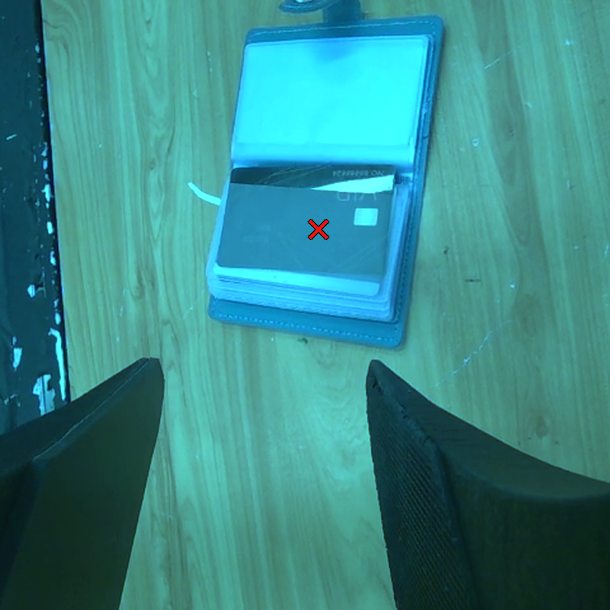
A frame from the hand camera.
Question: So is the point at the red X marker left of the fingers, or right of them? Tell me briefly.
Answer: Going by the photo, right.

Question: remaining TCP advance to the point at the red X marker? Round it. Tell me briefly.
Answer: About 12 cm, forward only.

